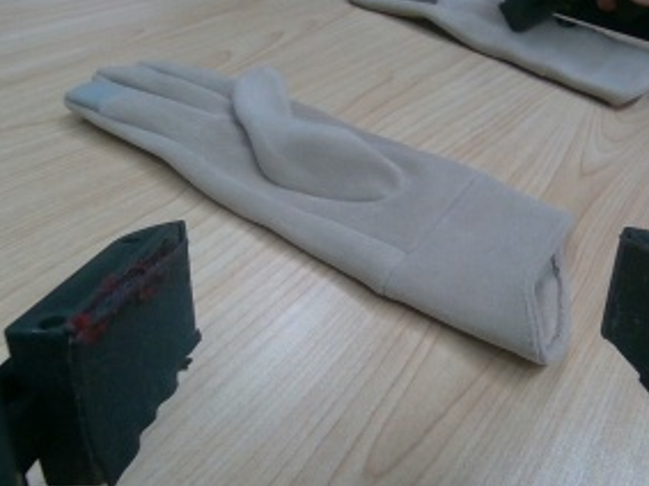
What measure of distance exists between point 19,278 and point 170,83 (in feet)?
0.395

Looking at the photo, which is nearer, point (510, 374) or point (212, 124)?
point (510, 374)

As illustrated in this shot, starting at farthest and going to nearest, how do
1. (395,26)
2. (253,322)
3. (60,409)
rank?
(395,26) > (253,322) > (60,409)

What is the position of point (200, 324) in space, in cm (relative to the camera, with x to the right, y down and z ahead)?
(-4.0, 2.6, 16.5)

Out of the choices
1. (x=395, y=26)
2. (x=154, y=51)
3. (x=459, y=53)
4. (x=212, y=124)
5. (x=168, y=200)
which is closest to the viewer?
(x=168, y=200)

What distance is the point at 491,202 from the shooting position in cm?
20.3

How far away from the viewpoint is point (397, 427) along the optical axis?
142 mm

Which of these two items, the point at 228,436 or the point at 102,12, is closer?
the point at 228,436

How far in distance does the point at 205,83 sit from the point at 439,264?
0.157 metres

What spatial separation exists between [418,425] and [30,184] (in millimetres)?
181

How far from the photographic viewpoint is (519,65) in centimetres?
33.2

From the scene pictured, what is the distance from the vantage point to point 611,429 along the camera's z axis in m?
0.143

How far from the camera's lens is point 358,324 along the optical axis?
0.167m

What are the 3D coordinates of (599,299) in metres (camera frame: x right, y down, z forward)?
(0.103, 0.021, 0.180)

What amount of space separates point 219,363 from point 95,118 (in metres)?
0.145

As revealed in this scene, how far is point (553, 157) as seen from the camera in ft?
0.825

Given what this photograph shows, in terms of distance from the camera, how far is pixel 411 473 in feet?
0.433

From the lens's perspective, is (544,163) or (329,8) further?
(329,8)

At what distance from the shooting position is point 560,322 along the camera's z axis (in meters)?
0.166

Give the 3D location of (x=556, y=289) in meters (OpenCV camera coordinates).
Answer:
(0.085, 0.017, 0.178)

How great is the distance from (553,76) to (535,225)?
0.573ft

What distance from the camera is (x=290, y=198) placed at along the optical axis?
8.36 inches

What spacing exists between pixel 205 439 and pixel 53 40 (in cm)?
28.8
